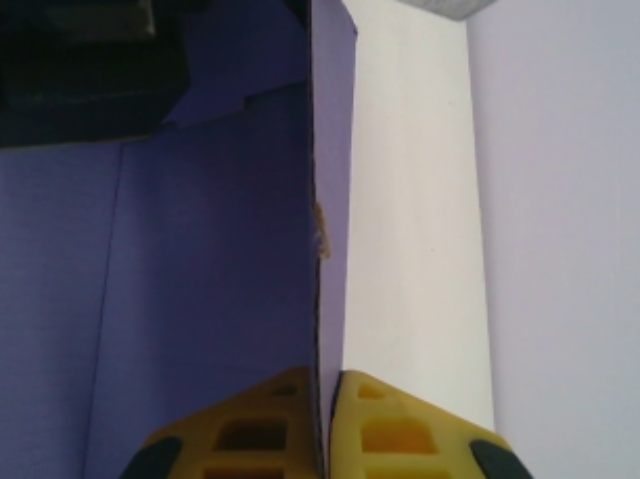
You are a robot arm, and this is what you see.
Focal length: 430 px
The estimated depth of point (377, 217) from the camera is thirty centimetres.
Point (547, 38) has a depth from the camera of thirty-eight centimetres.
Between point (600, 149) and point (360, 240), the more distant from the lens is point (600, 149).
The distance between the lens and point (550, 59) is thirty-eight centimetres.
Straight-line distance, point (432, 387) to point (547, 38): thirty-three centimetres.
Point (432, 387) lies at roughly thirty-seven centimetres from the camera.
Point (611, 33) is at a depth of thirty-five centimetres.
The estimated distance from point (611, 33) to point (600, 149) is ten centimetres.
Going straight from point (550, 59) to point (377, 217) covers twenty-four centimetres.
